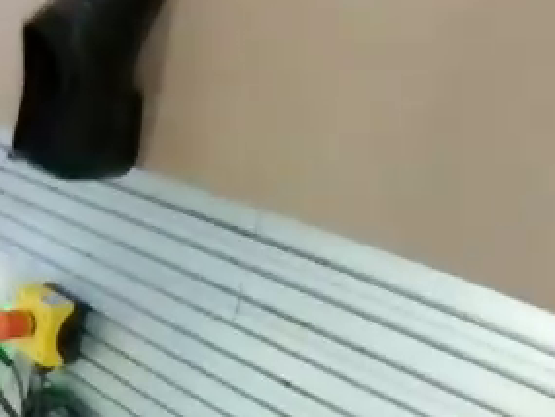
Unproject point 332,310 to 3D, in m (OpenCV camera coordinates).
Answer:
(0.049, 0.089, 0.620)

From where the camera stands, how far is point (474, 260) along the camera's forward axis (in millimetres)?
410

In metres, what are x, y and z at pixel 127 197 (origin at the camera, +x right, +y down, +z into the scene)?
(-0.166, -0.014, 0.781)

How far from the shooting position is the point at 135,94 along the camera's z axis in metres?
0.563

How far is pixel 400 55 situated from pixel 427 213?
10.1 centimetres

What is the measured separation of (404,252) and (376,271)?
163mm

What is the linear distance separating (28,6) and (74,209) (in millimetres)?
263

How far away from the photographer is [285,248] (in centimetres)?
65.3

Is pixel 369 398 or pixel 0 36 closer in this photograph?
pixel 369 398

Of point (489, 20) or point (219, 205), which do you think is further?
point (219, 205)

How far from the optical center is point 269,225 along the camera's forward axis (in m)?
0.664

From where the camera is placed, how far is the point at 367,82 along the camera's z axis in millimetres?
456

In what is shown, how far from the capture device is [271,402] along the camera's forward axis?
657mm

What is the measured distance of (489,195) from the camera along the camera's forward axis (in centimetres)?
40.5

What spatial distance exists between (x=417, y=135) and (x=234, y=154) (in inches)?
5.68

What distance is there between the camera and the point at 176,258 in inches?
28.83

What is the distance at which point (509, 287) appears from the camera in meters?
0.395

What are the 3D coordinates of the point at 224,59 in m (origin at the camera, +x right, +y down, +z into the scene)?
(-0.038, -0.112, 0.525)

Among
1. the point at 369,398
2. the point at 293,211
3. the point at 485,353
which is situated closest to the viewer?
the point at 293,211

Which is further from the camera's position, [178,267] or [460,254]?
[178,267]

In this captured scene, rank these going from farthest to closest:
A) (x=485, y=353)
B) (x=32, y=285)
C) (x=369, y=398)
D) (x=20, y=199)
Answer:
(x=20, y=199) > (x=32, y=285) > (x=369, y=398) > (x=485, y=353)

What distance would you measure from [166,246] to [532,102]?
452 millimetres

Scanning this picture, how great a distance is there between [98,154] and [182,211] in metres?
0.199
